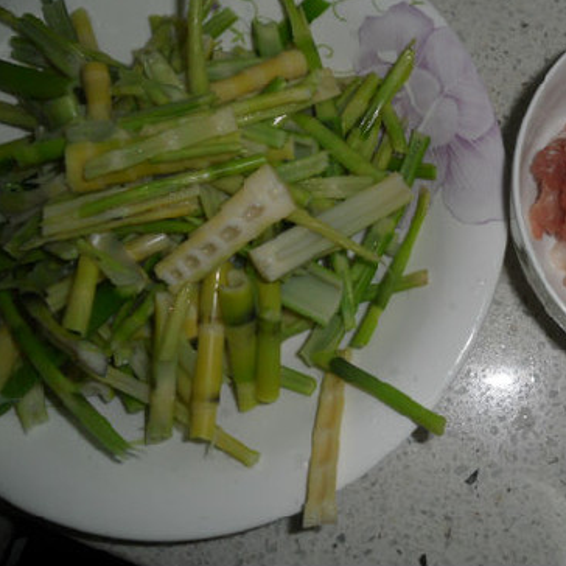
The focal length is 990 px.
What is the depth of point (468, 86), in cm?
33.0
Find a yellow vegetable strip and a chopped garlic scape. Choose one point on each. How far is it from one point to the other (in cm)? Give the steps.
Yellow vegetable strip: at (229, 229), depth ~ 30.5 cm
Chopped garlic scape: at (335, 218), depth ~ 32.1 cm
Difference in the image plane ~ 3.1 cm
Depth difference = 32.1 - 30.5 = 1.6 cm
Total distance = sqrt(difference in the image plane**2 + depth difference**2) = sqrt(3.1**2 + 1.6**2) = 3.5 cm
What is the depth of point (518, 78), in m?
0.388
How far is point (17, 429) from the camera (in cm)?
31.4
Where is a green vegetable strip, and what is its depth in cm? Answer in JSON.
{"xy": [153, 188], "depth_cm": 30.8}
